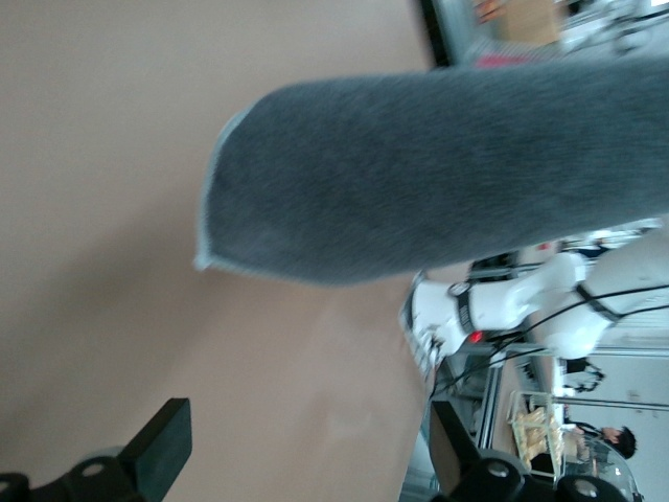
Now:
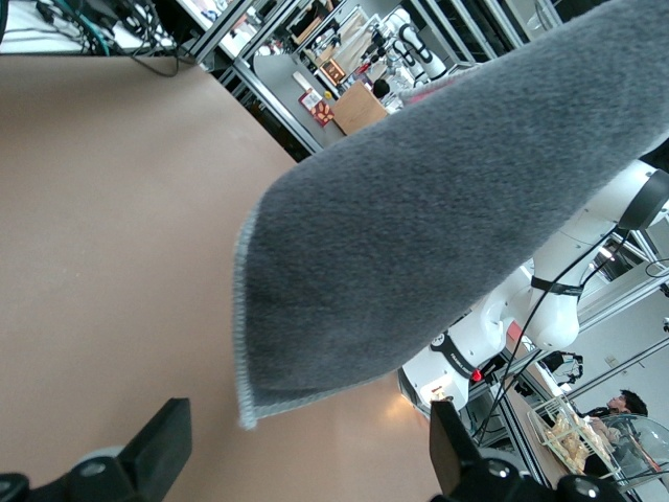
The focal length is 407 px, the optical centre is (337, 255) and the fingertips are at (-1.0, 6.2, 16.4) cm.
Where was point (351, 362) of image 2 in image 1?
[285, 262]
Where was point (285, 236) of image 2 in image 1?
[252, 142]
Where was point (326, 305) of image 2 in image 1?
[263, 211]
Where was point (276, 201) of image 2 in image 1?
[262, 109]
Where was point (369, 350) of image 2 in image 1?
[300, 261]
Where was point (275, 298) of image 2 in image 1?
[228, 186]
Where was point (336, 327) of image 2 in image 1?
[269, 231]
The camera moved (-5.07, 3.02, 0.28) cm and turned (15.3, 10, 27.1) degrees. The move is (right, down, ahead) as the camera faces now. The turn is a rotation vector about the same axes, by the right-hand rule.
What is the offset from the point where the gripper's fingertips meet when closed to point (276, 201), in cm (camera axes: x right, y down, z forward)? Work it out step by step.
Same point in image 1: (262, 109)
Lens distortion: small
With the camera's turn undone = (262, 109) rotated by (-15.3, -10, -27.1) degrees = (158, 281)
Shift in x = 158 - 276 = -118 px
Pixels from centre = 158 - 337 = -179 px
Depth = (focal length * move right - pixels from centre * move ahead) / shift = (407 * (-5.07) - (-179) * 0.28) / (-118) = (-2063.49 - (-50.12)) / (-118) = -2013.37 / (-118) = 17.1 cm
Right of the camera = (x - centre x) * depth / focal length = (276 - 337) * 17.1 / 407 = -2.6 cm
Down from the camera = (y - centre y) * depth / focal length = (201 - 255) * 17.1 / 407 = -2.3 cm
Offset = (right, down, depth) - fingertips = (-2.6, -2.3, 17.1) - (-1.0, 6.2, 16.4) = (-1.6, -8.5, 0.7) cm
Between the fingers? no
